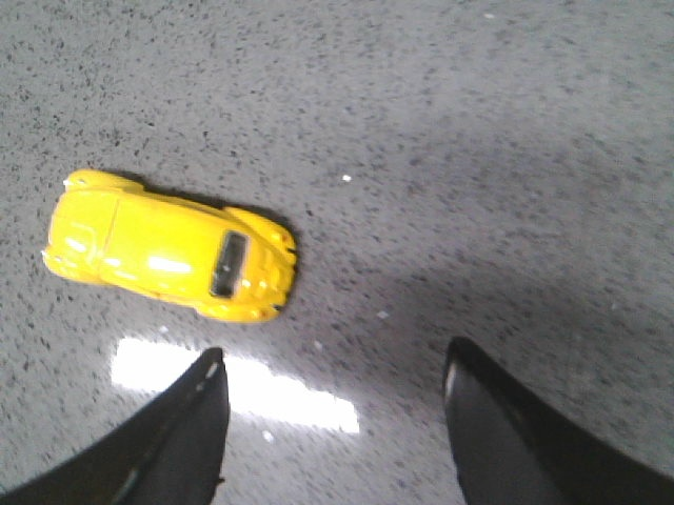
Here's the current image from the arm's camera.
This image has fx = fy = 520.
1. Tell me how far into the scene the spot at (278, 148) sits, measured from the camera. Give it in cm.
It's roughly 24.0 cm from the lens.
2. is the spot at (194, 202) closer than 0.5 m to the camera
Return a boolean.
True
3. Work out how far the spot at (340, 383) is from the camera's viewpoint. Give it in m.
It's 0.226 m away.
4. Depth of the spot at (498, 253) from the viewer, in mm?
Around 227 mm.
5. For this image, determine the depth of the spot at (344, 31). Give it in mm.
244 mm from the camera.
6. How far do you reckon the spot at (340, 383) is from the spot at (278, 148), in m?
Best guess: 0.109 m.
